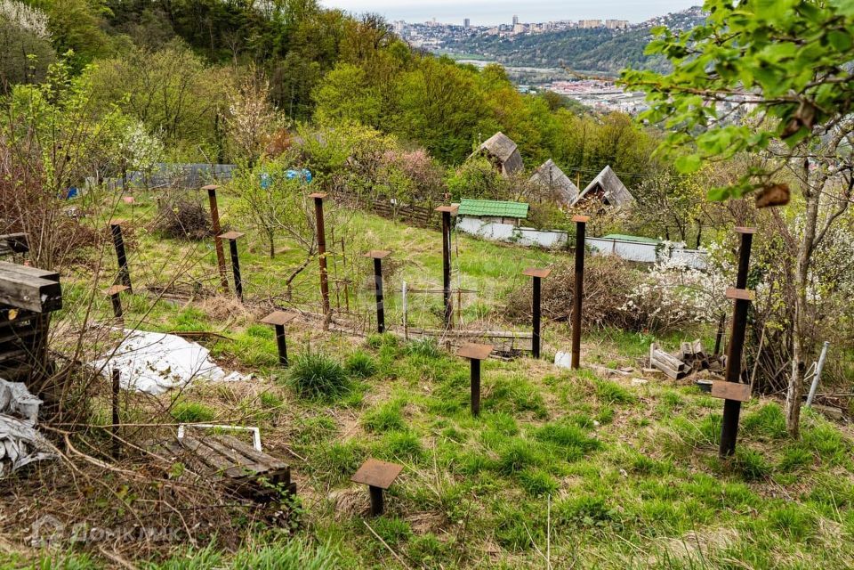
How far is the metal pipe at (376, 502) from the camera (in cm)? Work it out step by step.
Endpoints: (375, 486), (376, 516)
True size ≈ 21.9 cm
Apparent size = √((376 - 375)² + (516 - 486)²) = 30 px
Focal length ≈ 580 px
Distance = focal length · true size / apparent size = 580 · 21.9 / 30 = 423.4 cm
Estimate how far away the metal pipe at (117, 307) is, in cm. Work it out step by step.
Endpoints: (114, 293), (119, 318)
True size ≈ 32.3 cm
Apparent size = √((119 - 114)² + (318 - 293)²) = 25 px
Distance = focal length · true size / apparent size = 580 · 32.3 / 25 = 749.4 cm
